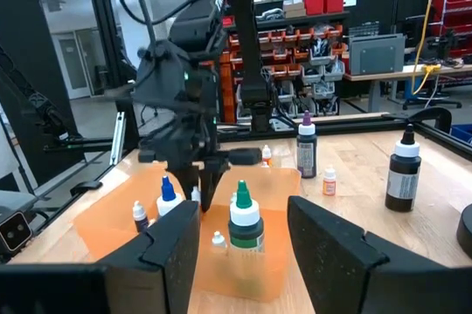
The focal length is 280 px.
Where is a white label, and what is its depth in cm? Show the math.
Location: (403, 182)
Edge pixels: (403, 174), (403, 199)
Size in the image = 199 - 174 = 25 px
Physical size: about 3.5 cm
Depth = focal length * physical size / size in the image = 280 * 3.5 / 25 = 39.2 cm
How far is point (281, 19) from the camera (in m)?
1.81
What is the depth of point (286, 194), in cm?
38.8
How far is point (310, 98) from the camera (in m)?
2.10
